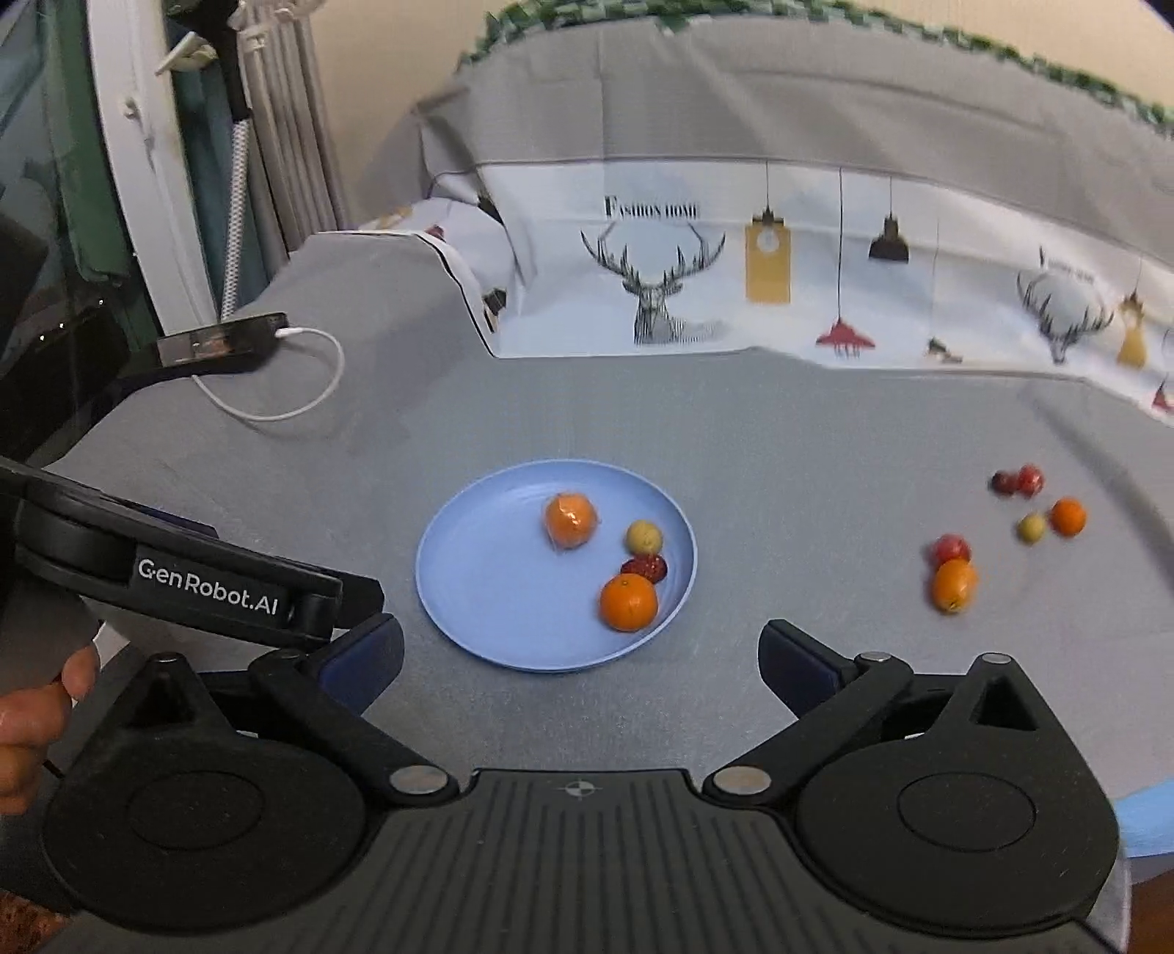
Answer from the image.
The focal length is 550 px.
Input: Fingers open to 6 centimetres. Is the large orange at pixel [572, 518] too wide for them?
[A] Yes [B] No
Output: B
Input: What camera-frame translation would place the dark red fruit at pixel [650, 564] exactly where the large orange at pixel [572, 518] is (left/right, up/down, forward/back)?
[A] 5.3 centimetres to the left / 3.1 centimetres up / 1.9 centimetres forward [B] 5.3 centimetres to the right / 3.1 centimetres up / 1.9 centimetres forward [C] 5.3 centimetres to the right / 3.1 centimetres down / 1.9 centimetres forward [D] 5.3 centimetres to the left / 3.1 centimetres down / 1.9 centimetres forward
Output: A
